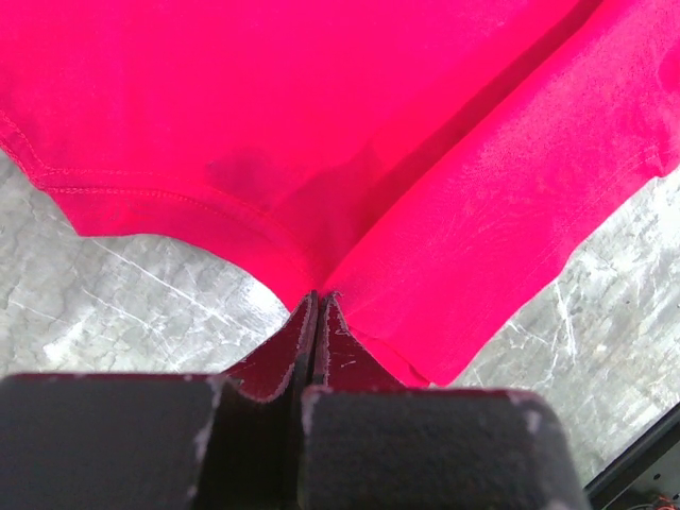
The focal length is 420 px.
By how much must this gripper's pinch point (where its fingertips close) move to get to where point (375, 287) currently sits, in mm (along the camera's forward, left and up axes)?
(36, -22, 4)

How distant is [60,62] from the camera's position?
15.2cm

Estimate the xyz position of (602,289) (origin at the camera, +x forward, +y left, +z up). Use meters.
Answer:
(0.256, -0.164, -0.020)

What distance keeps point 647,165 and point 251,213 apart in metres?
0.207

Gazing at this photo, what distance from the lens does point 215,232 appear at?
0.608 ft

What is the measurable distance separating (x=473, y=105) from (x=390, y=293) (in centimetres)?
9.2

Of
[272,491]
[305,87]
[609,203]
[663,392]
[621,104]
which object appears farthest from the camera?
[663,392]

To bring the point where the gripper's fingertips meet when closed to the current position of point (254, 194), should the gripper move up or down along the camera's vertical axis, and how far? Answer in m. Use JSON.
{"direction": "up", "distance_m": 0.045}

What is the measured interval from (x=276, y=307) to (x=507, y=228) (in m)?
0.121

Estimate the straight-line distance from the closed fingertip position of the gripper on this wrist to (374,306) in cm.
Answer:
5.0

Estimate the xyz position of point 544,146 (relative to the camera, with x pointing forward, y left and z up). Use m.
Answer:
(0.190, -0.095, 0.051)

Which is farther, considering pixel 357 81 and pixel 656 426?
pixel 656 426

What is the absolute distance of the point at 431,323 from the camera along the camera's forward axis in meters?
0.214

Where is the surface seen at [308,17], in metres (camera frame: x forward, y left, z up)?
(0.164, 0.012, 0.095)

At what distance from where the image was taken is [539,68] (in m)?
0.180

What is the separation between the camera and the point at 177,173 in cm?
17.3

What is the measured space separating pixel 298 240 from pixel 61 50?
11.5 centimetres

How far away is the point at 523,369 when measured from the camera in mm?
263

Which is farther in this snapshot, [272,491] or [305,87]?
[305,87]

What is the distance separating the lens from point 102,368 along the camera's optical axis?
0.199 meters

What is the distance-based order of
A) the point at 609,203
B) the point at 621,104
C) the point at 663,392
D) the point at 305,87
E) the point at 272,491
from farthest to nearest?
1. the point at 663,392
2. the point at 609,203
3. the point at 621,104
4. the point at 305,87
5. the point at 272,491

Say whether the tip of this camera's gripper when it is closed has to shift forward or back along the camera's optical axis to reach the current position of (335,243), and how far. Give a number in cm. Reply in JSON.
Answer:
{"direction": "forward", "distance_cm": 4.6}

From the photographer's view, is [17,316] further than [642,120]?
No

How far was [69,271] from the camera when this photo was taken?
18.1 centimetres

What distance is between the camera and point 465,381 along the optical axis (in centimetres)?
25.5

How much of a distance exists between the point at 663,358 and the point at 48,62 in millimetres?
392

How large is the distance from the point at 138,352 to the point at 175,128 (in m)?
0.109
